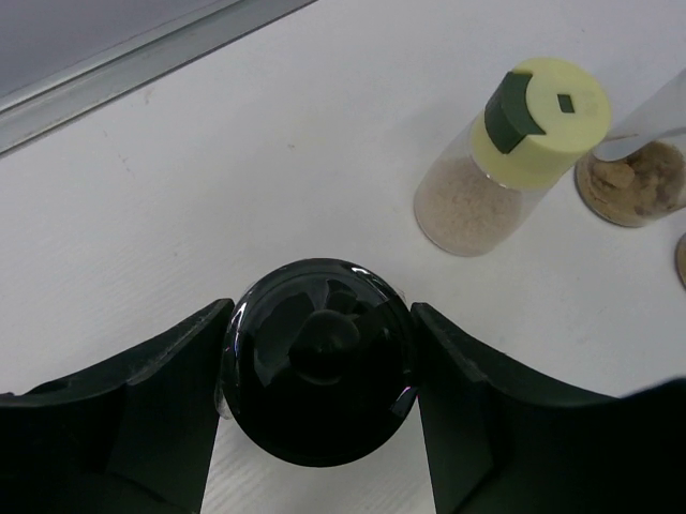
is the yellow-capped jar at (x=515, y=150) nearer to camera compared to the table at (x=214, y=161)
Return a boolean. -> True
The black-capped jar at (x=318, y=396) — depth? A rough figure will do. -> 12 cm.
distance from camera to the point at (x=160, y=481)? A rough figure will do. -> 9 cm.
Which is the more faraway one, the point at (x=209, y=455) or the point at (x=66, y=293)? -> The point at (x=66, y=293).
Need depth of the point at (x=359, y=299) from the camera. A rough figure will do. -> 13 cm.
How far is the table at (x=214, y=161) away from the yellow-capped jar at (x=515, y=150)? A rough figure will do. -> 17 cm.
